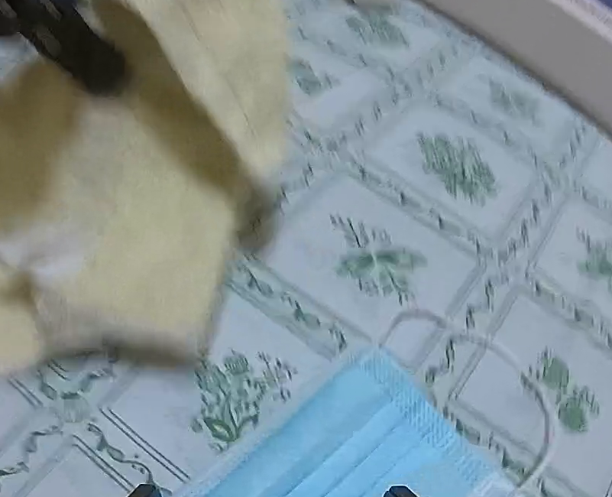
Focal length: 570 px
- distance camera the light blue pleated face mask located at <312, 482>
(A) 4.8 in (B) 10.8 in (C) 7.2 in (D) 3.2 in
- (C) 7.2 in
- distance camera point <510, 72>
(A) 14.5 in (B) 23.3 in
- (A) 14.5 in
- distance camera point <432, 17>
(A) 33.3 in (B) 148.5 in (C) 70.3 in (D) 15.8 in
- (D) 15.8 in
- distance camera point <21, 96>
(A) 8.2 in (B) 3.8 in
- (A) 8.2 in
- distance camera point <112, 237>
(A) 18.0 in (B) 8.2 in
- (B) 8.2 in
